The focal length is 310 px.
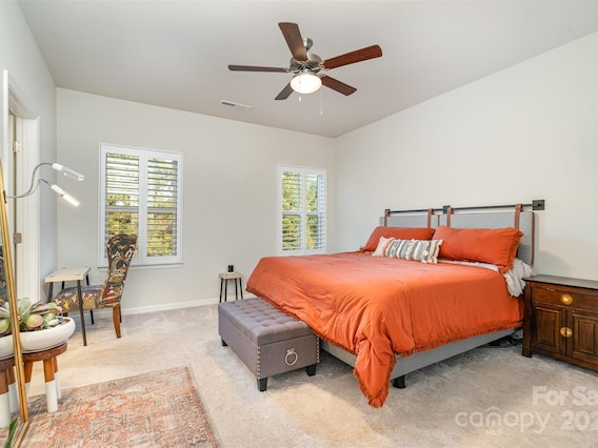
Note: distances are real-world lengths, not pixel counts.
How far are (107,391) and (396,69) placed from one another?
391cm

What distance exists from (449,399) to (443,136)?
314 centimetres

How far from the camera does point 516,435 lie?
1745 millimetres

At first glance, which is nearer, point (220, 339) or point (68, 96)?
point (220, 339)

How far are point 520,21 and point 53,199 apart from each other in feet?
16.9

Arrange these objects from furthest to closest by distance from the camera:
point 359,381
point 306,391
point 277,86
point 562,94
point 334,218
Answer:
1. point 334,218
2. point 277,86
3. point 562,94
4. point 306,391
5. point 359,381

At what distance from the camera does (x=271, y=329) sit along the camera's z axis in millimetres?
2273

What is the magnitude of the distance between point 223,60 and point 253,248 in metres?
2.90

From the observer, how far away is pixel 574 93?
113 inches

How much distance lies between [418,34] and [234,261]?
3.86m

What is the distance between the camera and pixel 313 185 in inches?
233

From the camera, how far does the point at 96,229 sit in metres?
4.09

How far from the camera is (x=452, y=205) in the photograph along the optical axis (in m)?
3.93

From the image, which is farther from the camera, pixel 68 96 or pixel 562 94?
pixel 68 96

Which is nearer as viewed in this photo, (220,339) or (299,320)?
(299,320)

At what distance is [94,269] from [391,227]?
401cm

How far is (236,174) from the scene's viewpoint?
5.06m

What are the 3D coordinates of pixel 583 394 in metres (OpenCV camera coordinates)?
(2.01, 1.21, 2.16)

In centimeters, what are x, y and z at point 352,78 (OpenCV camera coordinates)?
(61, -165, 352)

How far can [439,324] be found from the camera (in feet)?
7.37

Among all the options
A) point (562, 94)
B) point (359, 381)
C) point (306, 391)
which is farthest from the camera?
point (562, 94)

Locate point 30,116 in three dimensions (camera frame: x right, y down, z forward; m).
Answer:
(-2.45, -0.99, 2.88)

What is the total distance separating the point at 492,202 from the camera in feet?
11.5
